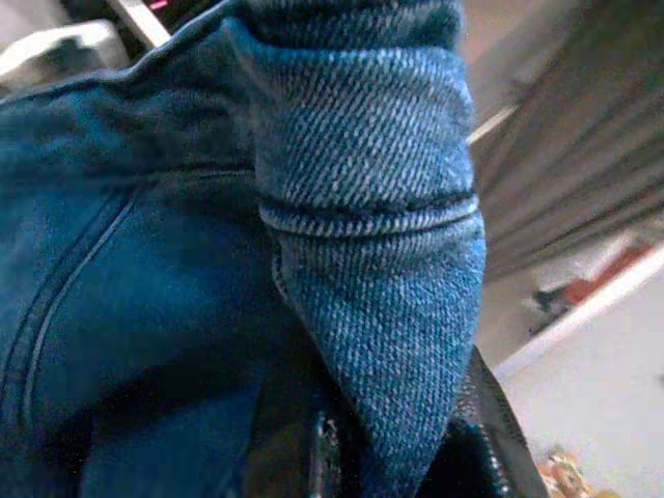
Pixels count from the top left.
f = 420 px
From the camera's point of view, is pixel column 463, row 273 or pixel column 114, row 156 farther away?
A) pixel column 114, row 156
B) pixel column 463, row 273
A) pixel column 114, row 156
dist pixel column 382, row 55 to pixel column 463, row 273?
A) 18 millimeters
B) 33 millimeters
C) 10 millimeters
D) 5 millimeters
B) 33 millimeters
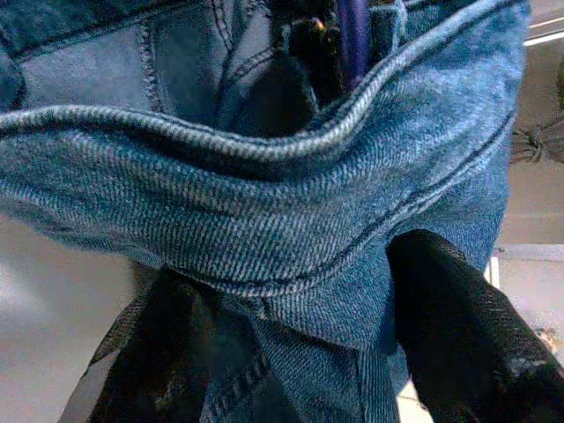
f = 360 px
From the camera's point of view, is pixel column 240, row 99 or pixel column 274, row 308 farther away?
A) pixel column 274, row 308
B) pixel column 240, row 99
B) pixel column 240, row 99
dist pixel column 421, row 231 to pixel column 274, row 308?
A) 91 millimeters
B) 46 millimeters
B) 46 millimeters
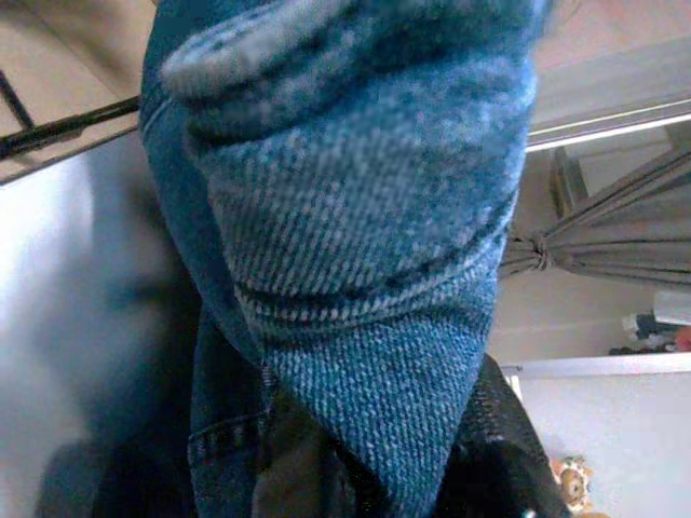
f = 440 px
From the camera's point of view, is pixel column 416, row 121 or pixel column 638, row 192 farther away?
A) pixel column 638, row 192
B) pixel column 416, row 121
A) pixel column 638, row 192
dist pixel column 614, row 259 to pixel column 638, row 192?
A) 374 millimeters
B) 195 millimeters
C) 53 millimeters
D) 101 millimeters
B) 195 millimeters
